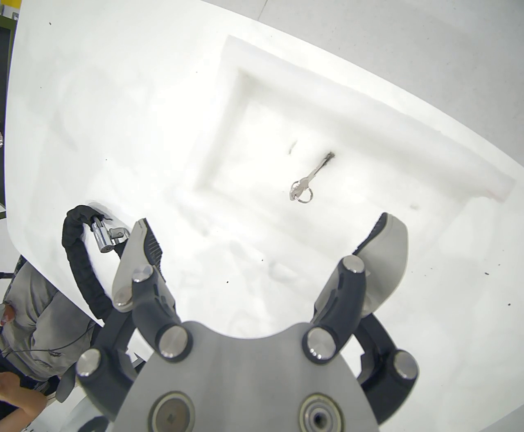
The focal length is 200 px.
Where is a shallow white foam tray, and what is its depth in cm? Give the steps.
Pixel: (273, 117)
Opposite edges: (291, 269), (376, 100)
Apparent span = √((376 − 291)² + (269 − 100)²) = 189 px
Actual span ≈ 18.5 cm
Depth = focal length × actual span / apparent span = 200 × 18.5 / 189 = 19.6 cm
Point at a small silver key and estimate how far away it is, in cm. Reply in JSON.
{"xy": [299, 186], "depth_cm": 19.9}
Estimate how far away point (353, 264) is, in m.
0.081
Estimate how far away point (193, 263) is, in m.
0.290
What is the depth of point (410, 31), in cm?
15.3
